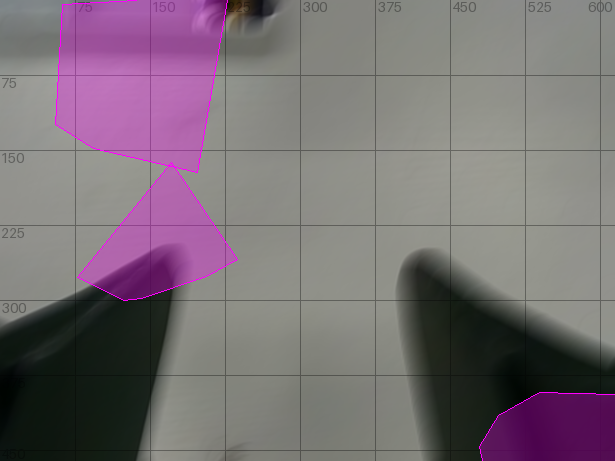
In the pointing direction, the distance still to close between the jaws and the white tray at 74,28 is 164 mm.
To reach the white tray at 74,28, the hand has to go left.
